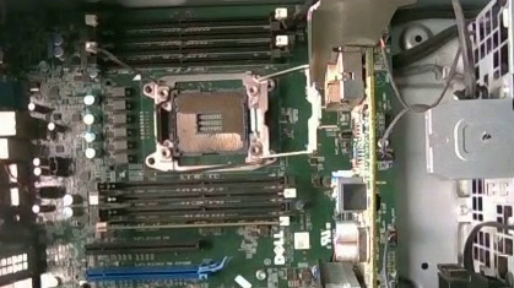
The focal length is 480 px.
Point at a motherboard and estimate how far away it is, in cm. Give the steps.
Position in the image: (200, 178)
Opposite edges: (37, 224), (390, 170)
Size in the image = √((390 − 37)² + (224 − 170)²) = 357 px
True size ≈ 28.3 cm
Depth = focal length × true size / size in the image = 480 × 28.3 / 357 = 38.1 cm
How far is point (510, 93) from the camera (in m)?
0.302
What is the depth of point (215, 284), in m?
0.382
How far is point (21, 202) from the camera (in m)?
0.370
